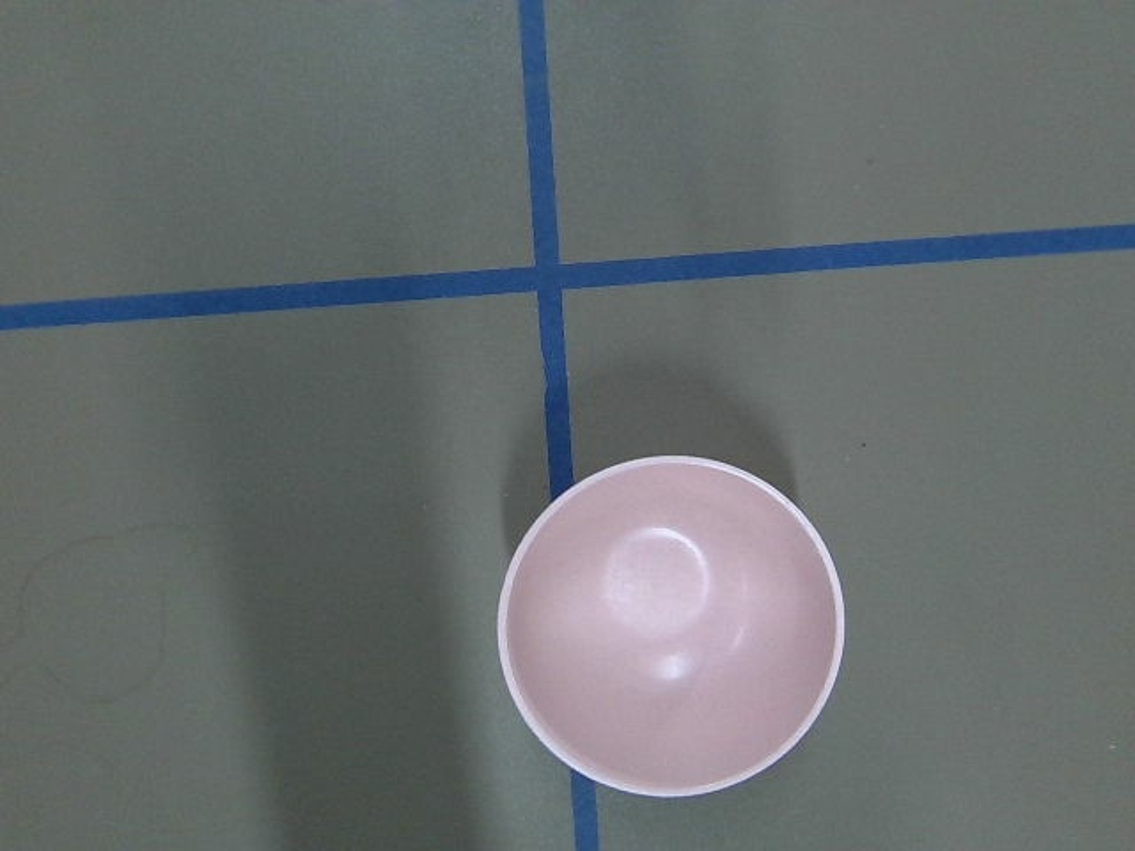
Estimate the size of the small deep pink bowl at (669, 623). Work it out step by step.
Real size ≈ 12.4 cm
Edges: (497, 627), (845, 627)
Size in the image = 845 − 497 = 348 px
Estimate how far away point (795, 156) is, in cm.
33.9
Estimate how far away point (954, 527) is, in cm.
35.0
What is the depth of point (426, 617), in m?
0.349
